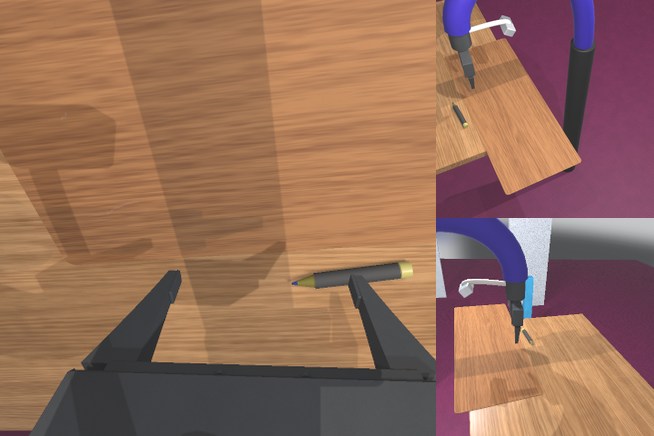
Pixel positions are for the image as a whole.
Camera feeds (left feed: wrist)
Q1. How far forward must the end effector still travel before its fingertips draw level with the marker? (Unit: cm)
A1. Roughly 7 cm.

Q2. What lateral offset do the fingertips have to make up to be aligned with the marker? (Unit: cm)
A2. Around 9 cm right.

